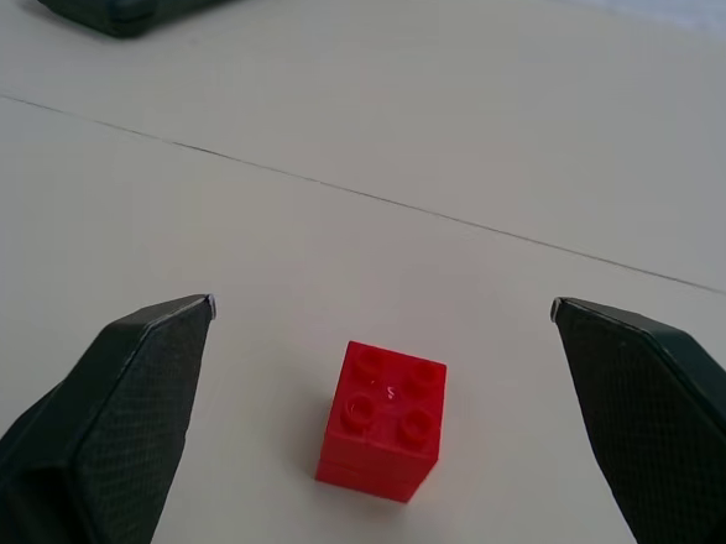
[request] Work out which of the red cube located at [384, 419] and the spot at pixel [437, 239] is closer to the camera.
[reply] the red cube located at [384, 419]
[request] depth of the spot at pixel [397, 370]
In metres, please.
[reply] 0.140 m
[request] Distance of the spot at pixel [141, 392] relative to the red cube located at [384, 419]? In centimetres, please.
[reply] 7.6 cm
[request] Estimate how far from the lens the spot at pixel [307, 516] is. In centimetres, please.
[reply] 14.1 cm
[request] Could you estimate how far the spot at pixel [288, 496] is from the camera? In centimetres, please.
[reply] 14.3 cm
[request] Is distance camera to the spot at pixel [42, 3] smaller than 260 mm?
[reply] no
